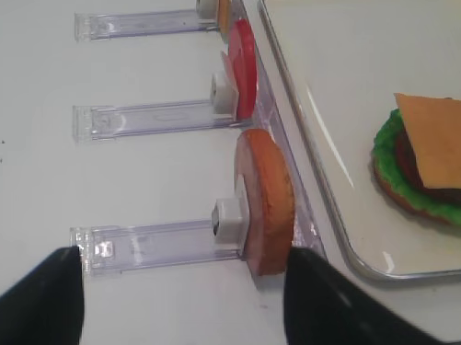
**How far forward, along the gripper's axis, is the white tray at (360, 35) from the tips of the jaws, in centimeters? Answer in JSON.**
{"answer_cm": 38.5}

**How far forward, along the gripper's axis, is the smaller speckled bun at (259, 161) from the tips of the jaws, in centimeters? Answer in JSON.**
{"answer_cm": 13.8}

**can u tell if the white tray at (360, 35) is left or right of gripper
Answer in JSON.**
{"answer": "right"}

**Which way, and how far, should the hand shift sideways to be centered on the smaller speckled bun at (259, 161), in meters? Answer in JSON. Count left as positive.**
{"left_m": -0.046}

